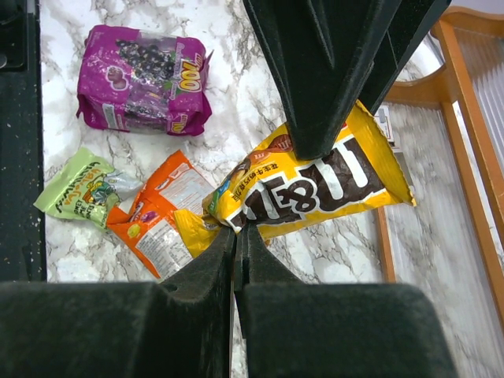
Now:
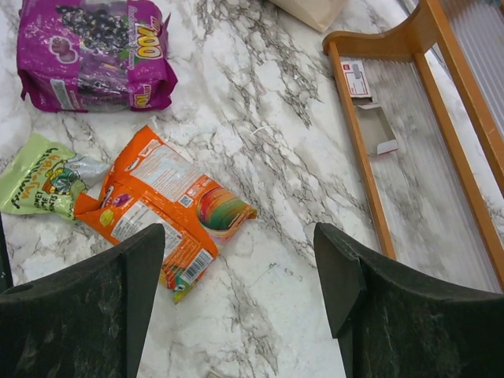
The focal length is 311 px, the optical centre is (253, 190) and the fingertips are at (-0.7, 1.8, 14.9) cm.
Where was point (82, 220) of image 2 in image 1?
[112, 230]
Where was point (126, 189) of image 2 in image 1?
[154, 207]
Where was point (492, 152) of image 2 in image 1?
[500, 215]
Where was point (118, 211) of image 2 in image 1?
[144, 226]
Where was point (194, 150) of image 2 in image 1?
[219, 175]
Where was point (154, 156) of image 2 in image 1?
[182, 179]
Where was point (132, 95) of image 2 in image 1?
[170, 122]
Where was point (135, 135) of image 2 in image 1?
[168, 158]
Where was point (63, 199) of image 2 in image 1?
[98, 209]
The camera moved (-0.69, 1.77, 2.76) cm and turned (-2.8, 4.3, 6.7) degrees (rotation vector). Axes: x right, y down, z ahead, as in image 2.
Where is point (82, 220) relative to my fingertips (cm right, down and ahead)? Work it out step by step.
Same point in image 1: (112, 230)
Lens distortion: small
Corrected for the turn = (112, 230) rotated by (2.8, -4.3, -6.7) degrees = (89, 234)
Parallax in y = 234 − 220 = 14 px
Pixels from centre = 234 − 190 = 44 px
Depth = (focal length × move down − pixels from centre × move ahead) ÷ parallax = (311 × 1.77 − 44 × 2.76) ÷ 14 = (550.47 − 121.44) ÷ 14 = 429.03 ÷ 14 = 30.6 cm
Right of the camera ≈ -17.0 cm
Down from the camera ≈ 3.0 cm
From the fingertips = (right, down, depth) − fingertips = (-17.0, 3.0, 30.6) − (-0.7, 1.8, 14.9) = (-16.3, 1.2, 15.7) cm
Would the fingertips close on that exact spot? no
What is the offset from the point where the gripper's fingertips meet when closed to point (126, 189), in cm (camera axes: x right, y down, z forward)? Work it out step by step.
Same point in image 1: (154, 207)
Lens distortion: small
Corrected for the turn = (154, 207) rotated by (2.8, -4.3, -6.7) degrees = (130, 205)
Parallax in y = 205 − 189 = 16 px
Pixels from centre = 205 − 190 = 15 px
Depth = (focal length × move down − pixels from centre × move ahead) ÷ parallax = (311 × 1.77 − 15 × 2.76) ÷ 16 = (550.47 − 41.4) ÷ 16 = 509.07 ÷ 16 = 31.8 cm
Right of the camera = (x − centre x) × depth ÷ focal length = (126 − 253) × 31.8 ÷ 311 = -13.0 cm
Down from the camera = (y − centre y) × depth ÷ focal length = (189 − 190) × 31.8 ÷ 311 = -0.1 cm
From the fingertips = (right, down, depth) − fingertips = (-13.0, -0.1, 31.8) − (-0.7, 1.8, 14.9) = (-12.3, -1.9, 16.9) cm
Would the fingertips close on that exact spot? no
